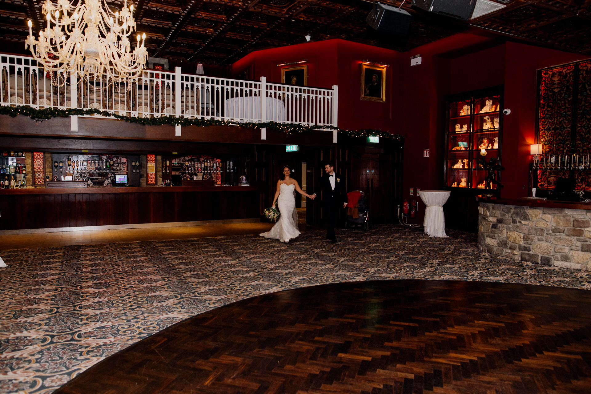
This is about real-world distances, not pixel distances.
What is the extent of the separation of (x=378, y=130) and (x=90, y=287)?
8.65 m

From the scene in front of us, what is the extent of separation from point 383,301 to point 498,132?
7100 mm

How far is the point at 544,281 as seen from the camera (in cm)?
553

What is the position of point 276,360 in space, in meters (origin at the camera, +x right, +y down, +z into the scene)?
(-0.15, 1.30, 3.10)

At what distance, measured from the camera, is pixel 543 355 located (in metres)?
3.24

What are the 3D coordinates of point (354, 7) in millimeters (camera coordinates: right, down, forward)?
(1339, -4290, 8844)

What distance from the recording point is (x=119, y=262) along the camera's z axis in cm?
649

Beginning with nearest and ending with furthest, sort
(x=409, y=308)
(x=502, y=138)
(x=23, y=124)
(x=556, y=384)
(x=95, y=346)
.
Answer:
(x=556, y=384) < (x=95, y=346) < (x=409, y=308) < (x=23, y=124) < (x=502, y=138)

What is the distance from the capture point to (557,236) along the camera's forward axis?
632 centimetres

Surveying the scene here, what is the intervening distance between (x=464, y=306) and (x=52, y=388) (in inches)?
158

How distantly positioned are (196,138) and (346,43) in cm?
521

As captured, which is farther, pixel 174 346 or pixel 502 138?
pixel 502 138

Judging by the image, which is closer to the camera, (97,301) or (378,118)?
(97,301)

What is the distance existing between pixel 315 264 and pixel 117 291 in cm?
298

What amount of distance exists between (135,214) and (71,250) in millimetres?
3313

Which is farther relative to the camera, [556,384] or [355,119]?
[355,119]

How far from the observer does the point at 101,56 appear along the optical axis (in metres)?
5.86

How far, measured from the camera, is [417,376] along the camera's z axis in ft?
9.38

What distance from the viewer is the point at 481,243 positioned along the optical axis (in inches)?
300

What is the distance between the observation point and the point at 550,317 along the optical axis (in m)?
4.10

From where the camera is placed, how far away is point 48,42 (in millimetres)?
5711

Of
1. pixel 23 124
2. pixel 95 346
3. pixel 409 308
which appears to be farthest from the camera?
pixel 23 124

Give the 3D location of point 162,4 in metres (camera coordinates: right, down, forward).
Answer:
(-3.06, -4.45, 9.02)
